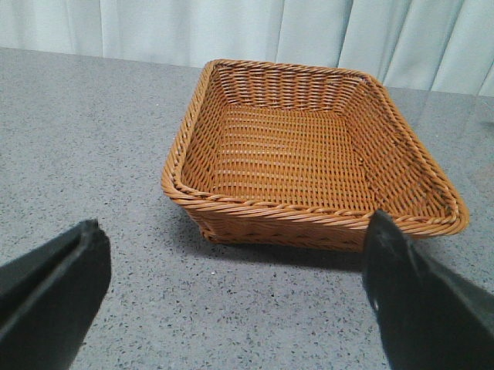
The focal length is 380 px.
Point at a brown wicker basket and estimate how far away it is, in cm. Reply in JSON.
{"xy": [287, 154], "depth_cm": 44.9}
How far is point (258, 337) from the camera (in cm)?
25.9
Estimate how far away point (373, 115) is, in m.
0.475
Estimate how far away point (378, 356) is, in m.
0.257
